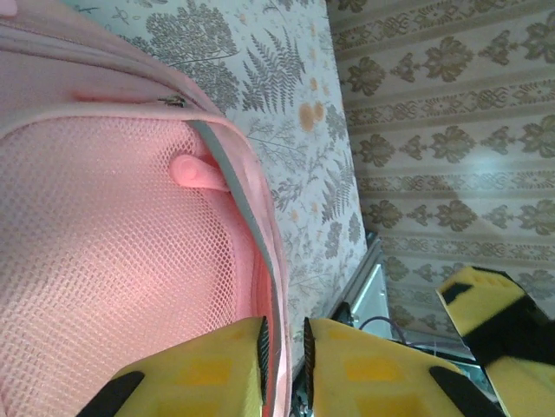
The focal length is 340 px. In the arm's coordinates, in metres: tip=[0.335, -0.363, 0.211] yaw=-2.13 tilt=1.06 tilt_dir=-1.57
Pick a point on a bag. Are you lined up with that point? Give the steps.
Bag: pixel (141, 242)
Going straight down, the gripper lands at: (133, 300)
Offset right in the picture: about 0.003 m
Offset up in the picture: about 0.024 m
Picture right, in the arm's axes = (cos(yaw), sin(yaw)) = (cos(-2.13), sin(-2.13)) = (-0.531, -0.848)
Picture up, in the arm's axes = (-sin(yaw), cos(yaw)) = (0.848, -0.531)
Move = offset right * picture right + offset up * picture up = 0.003 * (-0.531, -0.848) + 0.024 * (0.848, -0.531) = (0.019, -0.015) m
New position = tip + move = (0.335, -0.363) + (0.019, -0.015) = (0.354, -0.378) m
Distance to move = sqrt(0.019^2 + (-0.015)^2) = 0.024 m
Lined up (within 0.02 m)? 0.024 >= 0.02, so no
